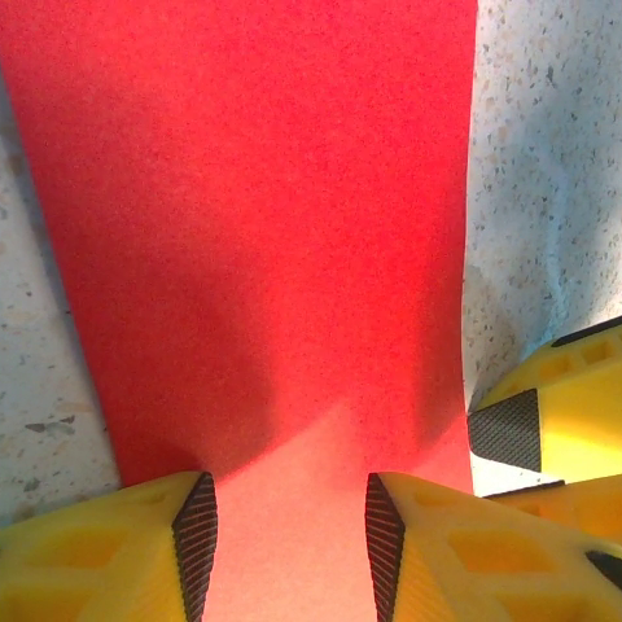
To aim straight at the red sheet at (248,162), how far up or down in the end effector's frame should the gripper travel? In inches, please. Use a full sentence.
In the end effector frame, the vertical misalignment between the approach axis and the red sheet at (248,162) is 2.2 inches up.
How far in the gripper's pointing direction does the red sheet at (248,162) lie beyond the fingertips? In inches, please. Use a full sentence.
For the fingertips to be even with the red sheet at (248,162), the arm must advance 0.8 inches.
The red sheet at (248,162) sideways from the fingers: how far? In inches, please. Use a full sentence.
Seen from the wrist camera, the red sheet at (248,162) is offset from the fingertips by 0.3 inches to the left.
